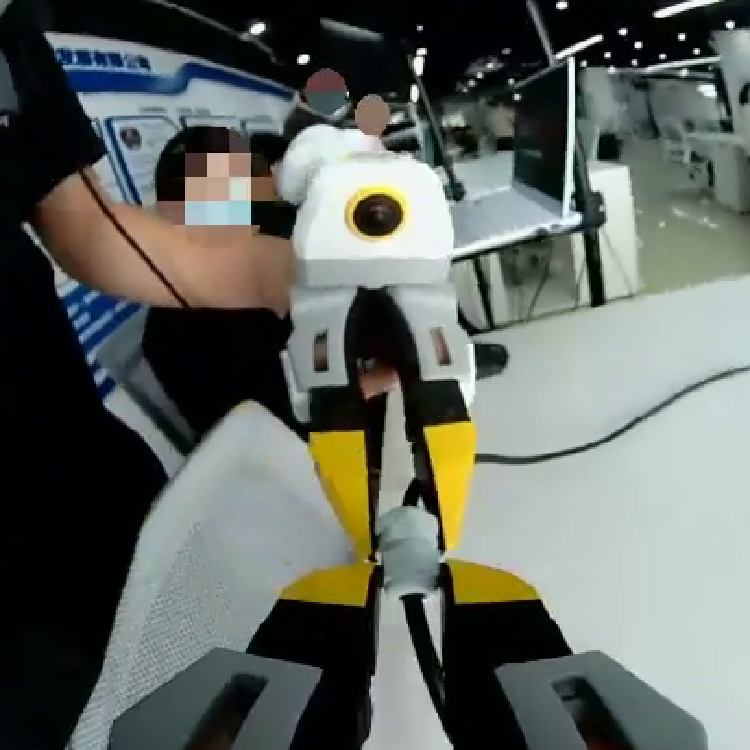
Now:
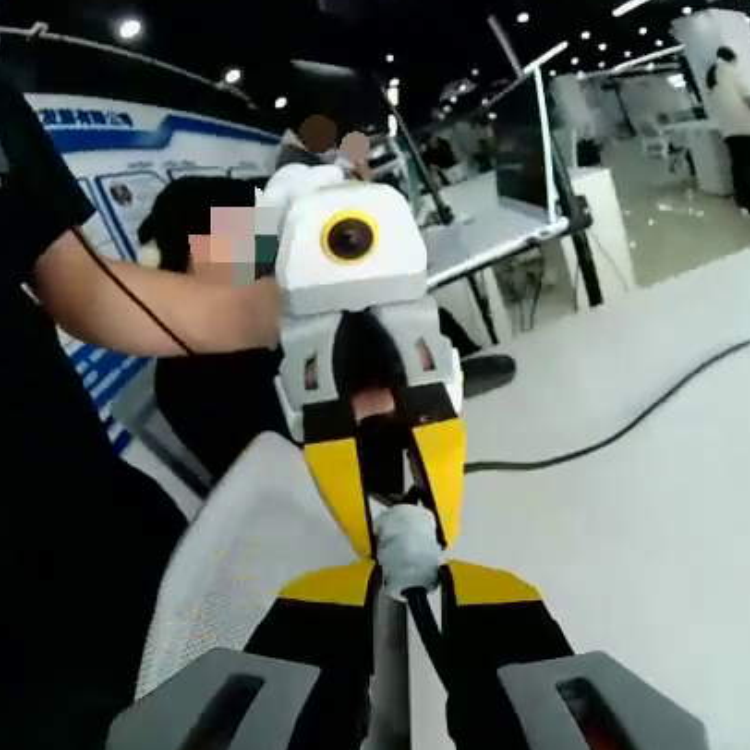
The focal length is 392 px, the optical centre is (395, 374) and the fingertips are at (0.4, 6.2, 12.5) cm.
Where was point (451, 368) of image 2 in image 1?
[467, 365]
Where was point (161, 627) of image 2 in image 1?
[136, 586]
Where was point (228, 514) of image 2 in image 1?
[209, 476]
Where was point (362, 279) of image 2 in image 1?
[384, 258]
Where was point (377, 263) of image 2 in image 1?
[402, 243]
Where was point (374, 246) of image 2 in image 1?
[401, 226]
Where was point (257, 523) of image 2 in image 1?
[238, 489]
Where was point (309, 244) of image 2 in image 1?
[333, 216]
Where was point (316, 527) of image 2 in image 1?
[297, 498]
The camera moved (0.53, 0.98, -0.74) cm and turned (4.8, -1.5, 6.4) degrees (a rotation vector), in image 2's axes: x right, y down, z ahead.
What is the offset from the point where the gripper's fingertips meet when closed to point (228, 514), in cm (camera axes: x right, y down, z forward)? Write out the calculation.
Match in image 1: (209, 476)
Lens distortion: too large to triangulate
Depth: about 27.9 cm
Right of the camera: about -13.4 cm
Down from the camera: about 11.3 cm
From the fingertips = (right, down, depth) - fingertips = (-13.4, 11.3, 27.9) - (0.4, 6.2, 12.5) = (-13.8, 5.1, 15.4) cm
Between the fingers? no
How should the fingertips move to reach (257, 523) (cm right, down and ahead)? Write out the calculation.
Match in image 1: (238, 489)
Lens distortion: too large to triangulate
Depth: about 29.6 cm
Right of the camera: about -11.5 cm
Down from the camera: about 12.5 cm
From the fingertips = (right, down, depth) - fingertips = (-11.5, 12.5, 29.6) - (0.4, 6.2, 12.5) = (-11.9, 6.3, 17.1) cm
Between the fingers? no
